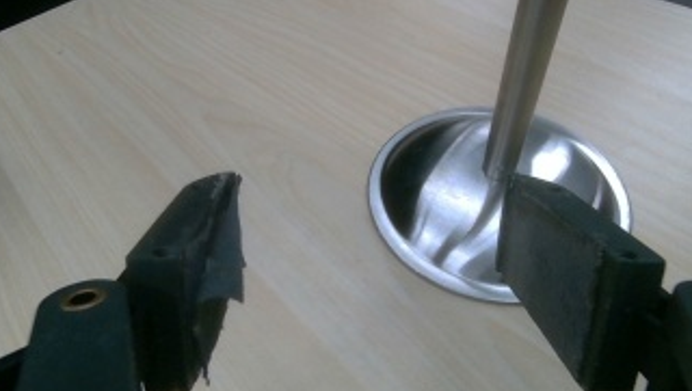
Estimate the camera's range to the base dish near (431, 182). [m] It's about 0.284 m away.
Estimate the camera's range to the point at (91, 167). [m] It's about 0.320 m away.
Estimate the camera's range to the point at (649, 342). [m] It's about 0.070 m away.
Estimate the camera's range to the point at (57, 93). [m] It's about 0.376 m away.
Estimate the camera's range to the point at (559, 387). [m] It's about 0.215 m away.
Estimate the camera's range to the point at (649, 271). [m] It's about 0.069 m away.
